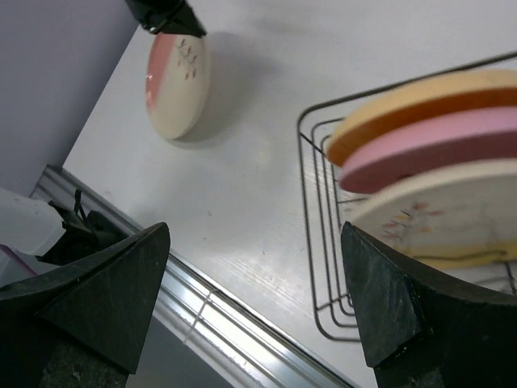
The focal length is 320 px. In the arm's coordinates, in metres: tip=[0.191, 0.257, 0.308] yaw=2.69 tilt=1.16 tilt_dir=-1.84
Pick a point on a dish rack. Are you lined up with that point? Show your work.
Dish rack: at (327, 205)
Where the gripper would land if lowered vertically: (351, 258)
Gap right in the picture ≈ -0.028 m
Gap up in the picture ≈ 0.073 m
Picture right, in the arm's axes = (cos(yaw), sin(yaw)) = (cos(2.69), sin(2.69)) = (-0.900, 0.436)
Picture up, in the arm's axes = (-sin(yaw), cos(yaw)) = (-0.436, -0.900)
Move = gap right × picture right + gap up × picture up = -0.028 × (-0.900, 0.436) + 0.073 × (-0.436, -0.900) = (-0.007, -0.078) m
Target = tip + move = (0.191, 0.257) + (-0.007, -0.078) = (0.184, 0.179) m
Length of the move = √((-0.007)² + (-0.078)²) = 0.078 m
Lined up (within 0.02 m)? 0.078 ≥ 0.02, so no
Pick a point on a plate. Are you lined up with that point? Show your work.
Plate: at (465, 137)
Where the gripper would land if lowered vertically: (351, 258)
Gap right in the picture ≈ 0.110 m
Gap up in the picture ≈ 0.070 m
Picture right, in the arm's axes = (cos(yaw), sin(yaw)) = (cos(2.69), sin(2.69)) = (-0.900, 0.436)
Picture up, in the arm's axes = (-sin(yaw), cos(yaw)) = (-0.436, -0.900)
Move = gap right × picture right + gap up × picture up = 0.110 × (-0.900, 0.436) + 0.070 × (-0.436, -0.900) = (-0.130, -0.015) m
Target = tip + move = (0.191, 0.257) + (-0.130, -0.015) = (0.061, 0.242) m
Length of the move = √((-0.130)² + (-0.015)²) = 0.131 m
Lined up (within 0.02 m)? 0.131 ≥ 0.02, so no
